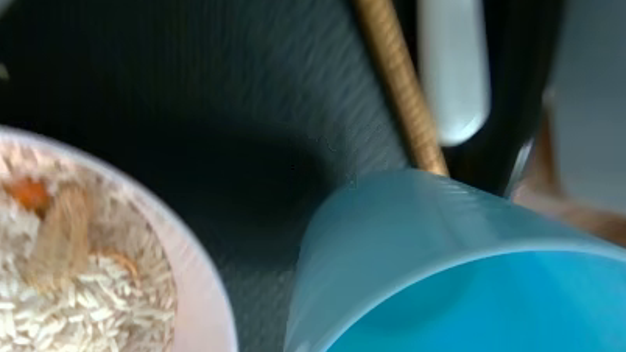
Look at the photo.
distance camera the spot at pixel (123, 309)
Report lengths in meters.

It's roughly 0.136 meters from the lens.

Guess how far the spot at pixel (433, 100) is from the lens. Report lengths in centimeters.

Around 17.2 centimeters.

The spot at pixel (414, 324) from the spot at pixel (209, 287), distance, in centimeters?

I'd say 6.8 centimeters.

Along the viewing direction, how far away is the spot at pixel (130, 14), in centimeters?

The spot at pixel (130, 14) sits about 13.5 centimeters away.

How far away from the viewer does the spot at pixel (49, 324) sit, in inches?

Looks like 4.8 inches.

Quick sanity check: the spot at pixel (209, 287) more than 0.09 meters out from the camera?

yes

